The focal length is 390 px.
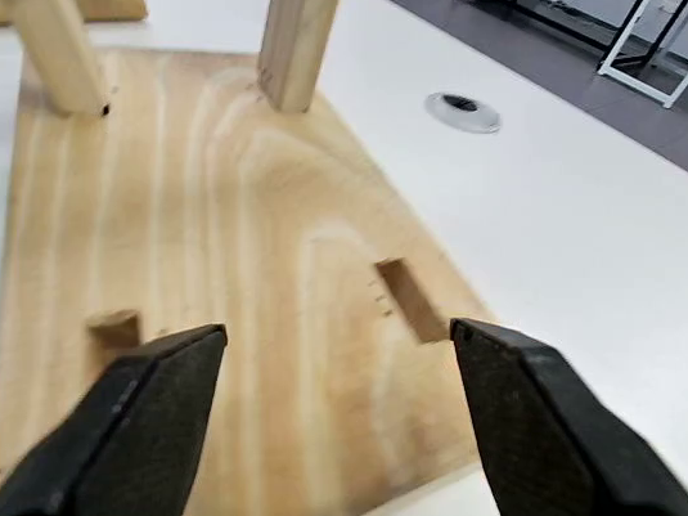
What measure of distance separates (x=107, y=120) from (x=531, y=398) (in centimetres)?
19.4

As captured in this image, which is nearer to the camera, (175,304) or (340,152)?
(175,304)

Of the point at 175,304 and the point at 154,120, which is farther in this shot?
the point at 154,120

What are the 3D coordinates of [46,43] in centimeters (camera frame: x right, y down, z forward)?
(-11.2, -8.1, 15.5)

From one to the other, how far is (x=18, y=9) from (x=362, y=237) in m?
0.146

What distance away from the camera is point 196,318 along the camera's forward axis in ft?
0.393

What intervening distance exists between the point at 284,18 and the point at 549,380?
19.5 centimetres

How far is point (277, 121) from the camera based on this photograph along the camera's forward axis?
20.4 cm

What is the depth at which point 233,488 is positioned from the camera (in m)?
0.091

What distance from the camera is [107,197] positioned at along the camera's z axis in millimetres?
147

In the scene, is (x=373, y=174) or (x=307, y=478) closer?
(x=307, y=478)

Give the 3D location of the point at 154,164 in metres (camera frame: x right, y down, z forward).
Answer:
(-0.076, -0.038, 0.163)

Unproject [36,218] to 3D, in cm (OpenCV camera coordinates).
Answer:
(-10.3, -1.3, 13.5)

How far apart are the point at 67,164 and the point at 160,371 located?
12.7 cm

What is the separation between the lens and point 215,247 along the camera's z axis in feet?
0.458

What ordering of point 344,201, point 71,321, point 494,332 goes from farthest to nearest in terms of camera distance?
1. point 344,201
2. point 71,321
3. point 494,332

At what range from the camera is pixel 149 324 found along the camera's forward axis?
117 mm

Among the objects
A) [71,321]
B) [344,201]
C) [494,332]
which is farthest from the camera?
[344,201]

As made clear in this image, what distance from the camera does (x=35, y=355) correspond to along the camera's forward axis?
4.16 inches

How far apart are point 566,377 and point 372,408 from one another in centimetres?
5.8

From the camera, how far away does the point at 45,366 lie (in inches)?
4.12

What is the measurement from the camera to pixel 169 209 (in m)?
0.148

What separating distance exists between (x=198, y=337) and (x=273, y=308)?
0.042 m
